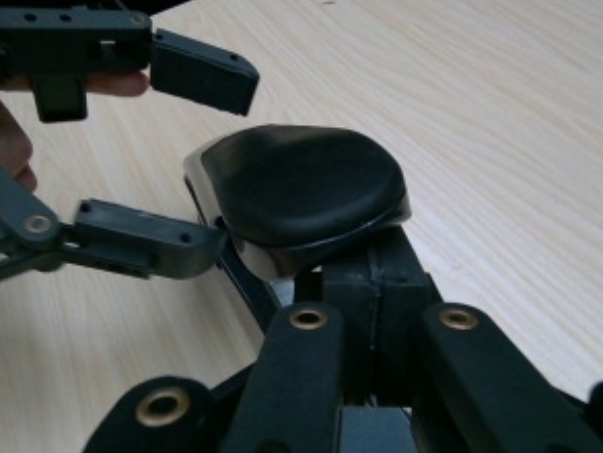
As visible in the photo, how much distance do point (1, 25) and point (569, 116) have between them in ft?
1.153

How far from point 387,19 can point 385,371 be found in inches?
16.83

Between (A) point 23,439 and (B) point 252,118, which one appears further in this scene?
(B) point 252,118

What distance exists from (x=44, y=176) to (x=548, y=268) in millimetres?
369

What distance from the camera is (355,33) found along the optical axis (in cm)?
42.4

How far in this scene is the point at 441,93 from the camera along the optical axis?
360 millimetres

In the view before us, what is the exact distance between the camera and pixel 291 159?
0.390ft

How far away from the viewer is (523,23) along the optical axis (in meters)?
0.401

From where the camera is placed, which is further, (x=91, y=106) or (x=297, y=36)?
(x=297, y=36)

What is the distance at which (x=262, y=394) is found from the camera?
0.056 meters

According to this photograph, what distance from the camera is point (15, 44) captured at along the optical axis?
154 millimetres

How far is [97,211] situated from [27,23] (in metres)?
0.072

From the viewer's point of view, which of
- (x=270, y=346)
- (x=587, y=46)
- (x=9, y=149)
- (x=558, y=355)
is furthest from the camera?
(x=587, y=46)

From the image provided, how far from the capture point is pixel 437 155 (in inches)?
12.69

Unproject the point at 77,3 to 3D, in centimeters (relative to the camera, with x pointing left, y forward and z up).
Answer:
(8.5, 17.1, 8.5)

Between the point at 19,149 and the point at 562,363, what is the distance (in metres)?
0.274

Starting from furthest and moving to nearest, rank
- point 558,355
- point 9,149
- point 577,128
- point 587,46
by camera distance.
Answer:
point 587,46, point 577,128, point 558,355, point 9,149

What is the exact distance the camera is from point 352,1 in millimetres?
460

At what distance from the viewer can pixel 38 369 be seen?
0.263 m

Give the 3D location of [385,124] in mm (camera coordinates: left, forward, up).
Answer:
(-66, 346, 80)

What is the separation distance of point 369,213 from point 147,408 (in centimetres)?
5.6

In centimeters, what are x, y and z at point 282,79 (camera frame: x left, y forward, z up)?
(1.6, 39.5, 13.0)
